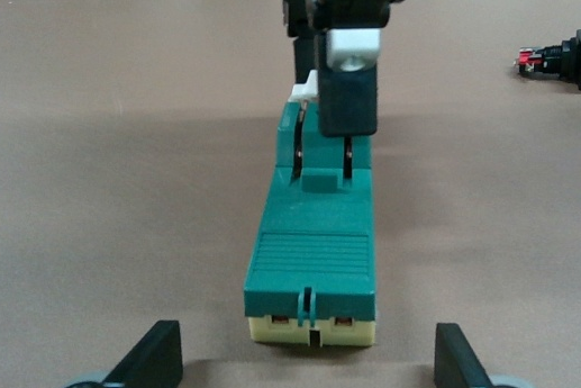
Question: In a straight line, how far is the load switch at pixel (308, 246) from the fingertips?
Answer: 42 mm

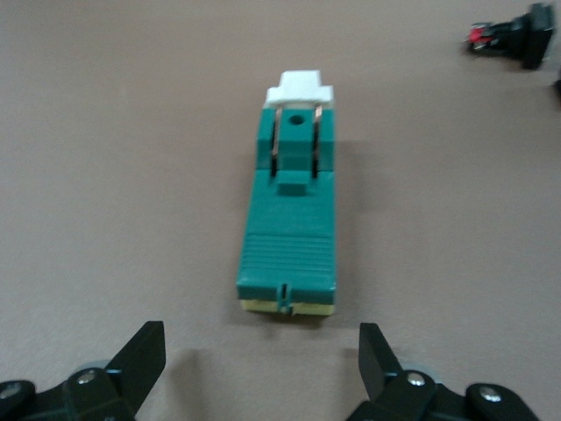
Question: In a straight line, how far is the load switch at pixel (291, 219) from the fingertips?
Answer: 61 mm

